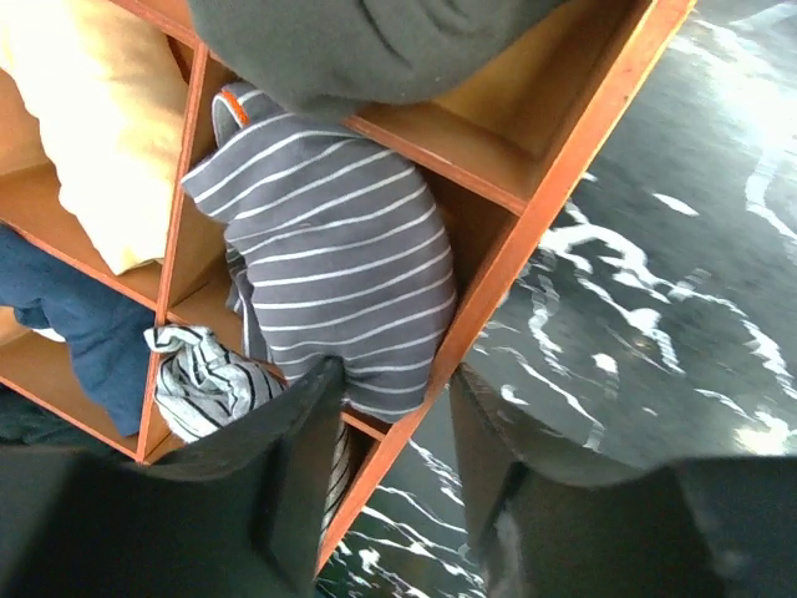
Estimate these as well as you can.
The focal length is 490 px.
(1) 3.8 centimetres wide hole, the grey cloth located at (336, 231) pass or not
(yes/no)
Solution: no
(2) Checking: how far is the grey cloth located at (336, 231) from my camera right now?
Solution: 4.7 inches
